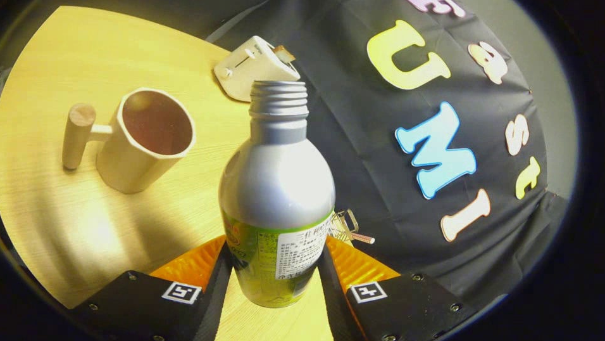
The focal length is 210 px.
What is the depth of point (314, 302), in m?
0.301
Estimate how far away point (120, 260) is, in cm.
14.6
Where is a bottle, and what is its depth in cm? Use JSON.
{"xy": [276, 198], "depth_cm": 8.3}
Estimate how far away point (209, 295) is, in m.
0.071
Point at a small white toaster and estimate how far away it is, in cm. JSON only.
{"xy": [254, 68], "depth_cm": 44.0}
